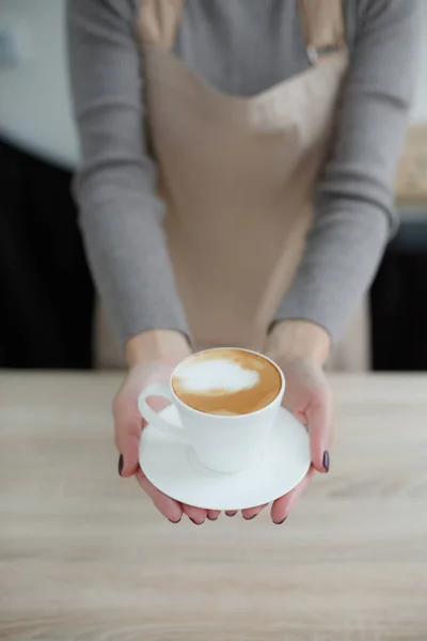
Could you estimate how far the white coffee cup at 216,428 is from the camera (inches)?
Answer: 32.9in
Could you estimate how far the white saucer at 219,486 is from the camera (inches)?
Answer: 34.5in
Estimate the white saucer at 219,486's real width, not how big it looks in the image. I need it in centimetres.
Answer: 14.5cm
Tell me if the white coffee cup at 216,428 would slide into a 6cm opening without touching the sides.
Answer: No
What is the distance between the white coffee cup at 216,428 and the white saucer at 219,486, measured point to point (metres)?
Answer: 0.069m
